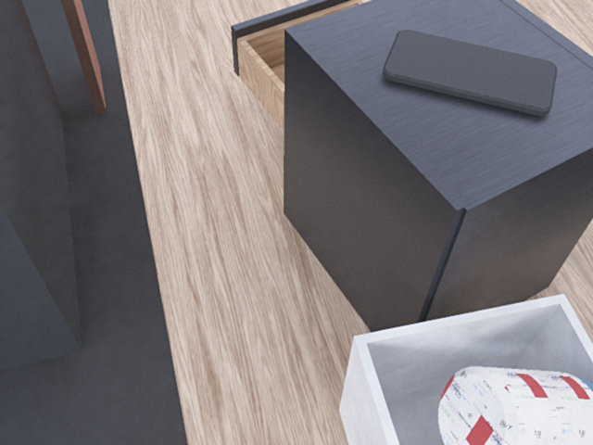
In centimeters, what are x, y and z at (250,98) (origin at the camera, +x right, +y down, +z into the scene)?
(-7.2, -19.3, 97.8)

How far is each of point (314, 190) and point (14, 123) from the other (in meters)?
0.773

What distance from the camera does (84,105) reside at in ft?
6.229

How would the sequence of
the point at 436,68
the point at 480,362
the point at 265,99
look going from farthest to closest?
the point at 265,99, the point at 480,362, the point at 436,68

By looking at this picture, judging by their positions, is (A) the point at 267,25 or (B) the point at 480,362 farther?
(A) the point at 267,25

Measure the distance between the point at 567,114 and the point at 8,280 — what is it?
3.241ft

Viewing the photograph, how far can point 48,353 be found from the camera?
1.373 metres

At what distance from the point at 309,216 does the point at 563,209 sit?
0.953ft

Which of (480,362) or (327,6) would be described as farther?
(327,6)

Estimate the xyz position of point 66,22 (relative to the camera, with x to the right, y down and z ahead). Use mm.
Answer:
(-790, -685, 2149)

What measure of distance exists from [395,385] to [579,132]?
29.7 cm

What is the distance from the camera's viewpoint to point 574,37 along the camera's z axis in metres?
1.092

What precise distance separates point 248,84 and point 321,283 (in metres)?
0.279

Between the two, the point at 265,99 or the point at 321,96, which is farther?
the point at 265,99

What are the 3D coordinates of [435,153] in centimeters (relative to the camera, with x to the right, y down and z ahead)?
(11.4, -5.7, 51.4)

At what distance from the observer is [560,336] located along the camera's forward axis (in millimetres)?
575

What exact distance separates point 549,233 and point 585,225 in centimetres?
7.4

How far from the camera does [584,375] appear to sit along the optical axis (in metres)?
0.547

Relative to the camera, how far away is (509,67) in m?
0.571

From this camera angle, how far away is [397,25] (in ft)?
2.033

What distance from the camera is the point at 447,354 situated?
0.601 m

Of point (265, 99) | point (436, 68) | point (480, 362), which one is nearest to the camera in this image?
point (436, 68)

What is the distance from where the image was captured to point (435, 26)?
0.620 meters
